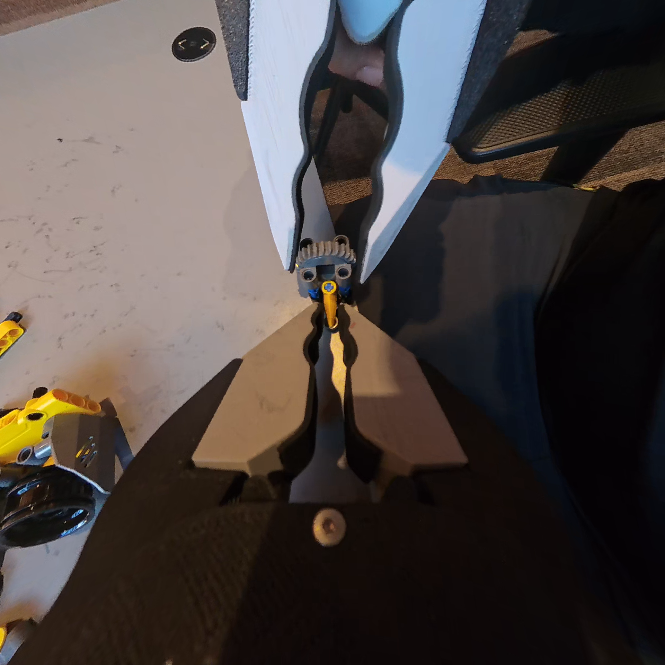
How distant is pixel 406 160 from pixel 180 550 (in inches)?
5.01

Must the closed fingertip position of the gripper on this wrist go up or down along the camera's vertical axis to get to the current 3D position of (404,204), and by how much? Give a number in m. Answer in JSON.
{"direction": "up", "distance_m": 0.036}

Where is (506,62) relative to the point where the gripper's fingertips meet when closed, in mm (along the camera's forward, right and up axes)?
(72, 140, 202)

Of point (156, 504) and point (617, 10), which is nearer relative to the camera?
point (156, 504)

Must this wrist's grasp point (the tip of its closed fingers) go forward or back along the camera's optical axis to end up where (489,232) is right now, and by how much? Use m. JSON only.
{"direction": "forward", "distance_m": 0.093}

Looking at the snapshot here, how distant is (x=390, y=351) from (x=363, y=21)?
12.5 centimetres

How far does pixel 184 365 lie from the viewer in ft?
0.509

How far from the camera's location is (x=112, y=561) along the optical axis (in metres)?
0.049

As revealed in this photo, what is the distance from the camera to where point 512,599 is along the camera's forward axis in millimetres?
42

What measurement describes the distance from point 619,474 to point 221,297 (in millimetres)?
256

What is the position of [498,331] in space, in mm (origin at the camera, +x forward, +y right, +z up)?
(225, 134, 0)

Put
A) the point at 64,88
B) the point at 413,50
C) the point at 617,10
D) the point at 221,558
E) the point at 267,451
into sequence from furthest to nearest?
1. the point at 64,88
2. the point at 617,10
3. the point at 413,50
4. the point at 267,451
5. the point at 221,558

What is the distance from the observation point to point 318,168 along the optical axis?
0.962 metres

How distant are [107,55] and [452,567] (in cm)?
36.5

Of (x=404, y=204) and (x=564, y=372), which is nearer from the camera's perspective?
(x=404, y=204)

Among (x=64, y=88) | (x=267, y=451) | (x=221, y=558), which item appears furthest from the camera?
(x=64, y=88)

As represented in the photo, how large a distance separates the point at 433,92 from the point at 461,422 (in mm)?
107

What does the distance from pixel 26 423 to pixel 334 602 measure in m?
0.161

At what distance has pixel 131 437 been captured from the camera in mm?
148

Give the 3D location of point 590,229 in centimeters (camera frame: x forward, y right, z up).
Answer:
(23.7, 21.9, 8.8)

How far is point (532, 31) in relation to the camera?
20.5 cm

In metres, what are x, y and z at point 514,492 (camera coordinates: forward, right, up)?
(0.059, 0.038, -0.034)

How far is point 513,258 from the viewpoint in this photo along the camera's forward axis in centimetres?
23.7

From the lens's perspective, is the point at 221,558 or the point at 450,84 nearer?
the point at 221,558

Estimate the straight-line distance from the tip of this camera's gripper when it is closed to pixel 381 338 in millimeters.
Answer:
54

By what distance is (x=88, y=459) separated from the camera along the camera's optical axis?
12.4 centimetres

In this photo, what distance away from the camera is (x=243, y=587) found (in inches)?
1.69
